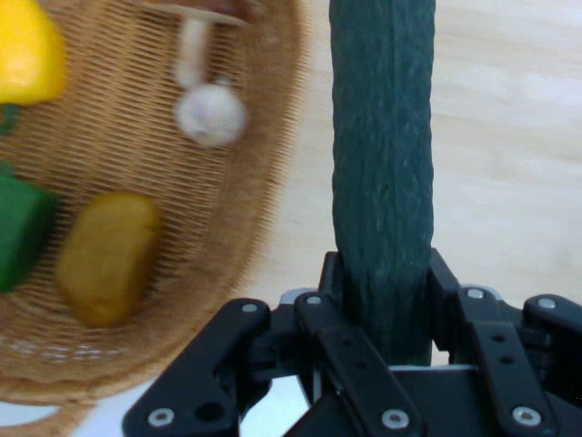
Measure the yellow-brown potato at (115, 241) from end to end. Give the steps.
True span ≈ 9.2 cm
Edges: (79, 318), (138, 194)
Apparent span = √((138 - 79)² + (318 - 194)²) = 137 px
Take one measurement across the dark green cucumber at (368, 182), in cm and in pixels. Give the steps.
True span ≈ 3.1 cm
Edges: (333, 182), (432, 182)
Apparent span = 432 - 333 = 99 px
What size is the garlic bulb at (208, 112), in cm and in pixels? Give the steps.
True span ≈ 4.9 cm
Edges: (191, 90), (231, 142)
Apparent span = √((231 - 191)² + (142 - 90)²) = 66 px
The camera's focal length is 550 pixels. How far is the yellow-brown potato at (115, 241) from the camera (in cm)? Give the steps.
Depth = focal length × true span / apparent span = 550 × 9.2 / 137 = 36.9 cm
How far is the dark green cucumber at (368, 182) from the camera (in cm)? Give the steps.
Depth = focal length × true span / apparent span = 550 × 3.1 / 99 = 17.2 cm
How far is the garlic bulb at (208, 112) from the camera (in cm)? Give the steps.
Depth = focal length × true span / apparent span = 550 × 4.9 / 66 = 40.8 cm
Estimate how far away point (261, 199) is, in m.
0.39
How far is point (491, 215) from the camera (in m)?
0.45
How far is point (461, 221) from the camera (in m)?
0.45
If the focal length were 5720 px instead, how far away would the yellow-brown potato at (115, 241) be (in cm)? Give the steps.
Depth = focal length × true span / apparent span = 5720 × 9.2 / 137 = 384.1 cm
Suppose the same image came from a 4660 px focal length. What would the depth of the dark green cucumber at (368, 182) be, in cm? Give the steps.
Depth = focal length × true span / apparent span = 4660 × 3.1 / 99 = 145.9 cm
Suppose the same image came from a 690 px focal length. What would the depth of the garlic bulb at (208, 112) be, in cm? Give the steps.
Depth = focal length × true span / apparent span = 690 × 4.9 / 66 = 51.2 cm
